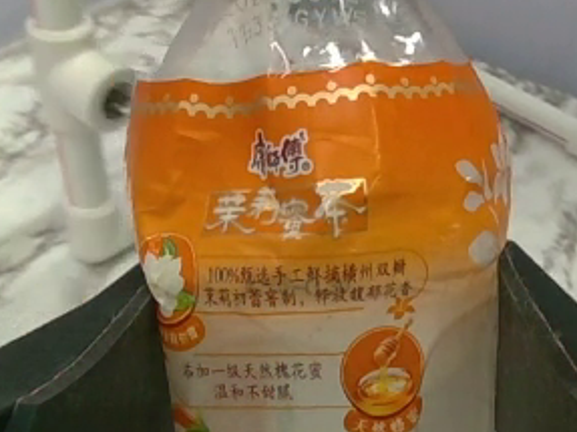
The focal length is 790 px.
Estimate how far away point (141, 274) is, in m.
0.12
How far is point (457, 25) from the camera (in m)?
0.84
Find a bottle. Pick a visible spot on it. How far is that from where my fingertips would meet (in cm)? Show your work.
Where the fingertips would meet: at (342, 260), depth ≈ 14.9 cm
Bottle: at (320, 165), depth ≈ 10.3 cm
Ahead = object depth - fingertip depth = 10.3 - 14.9 = -4.6 cm
Right of the fingertips ≈ -0.1 cm
Down from the fingertips ≈ -1.8 cm
Distance = sqrt(ahead^2 + right^2 + down^2) = sqrt((-4.6)^2 + (-0.1)^2 + (-1.8)^2) = 4.9 cm
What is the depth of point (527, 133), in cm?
70.7
